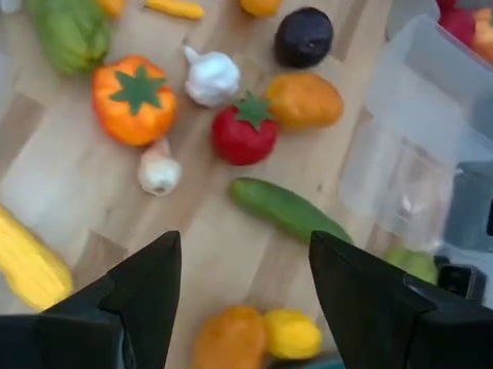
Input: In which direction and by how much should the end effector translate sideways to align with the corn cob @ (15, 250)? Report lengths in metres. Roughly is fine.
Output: 0.17 left
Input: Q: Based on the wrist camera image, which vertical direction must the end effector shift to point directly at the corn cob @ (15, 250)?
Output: down
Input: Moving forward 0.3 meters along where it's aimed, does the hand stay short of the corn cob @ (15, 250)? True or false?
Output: False.
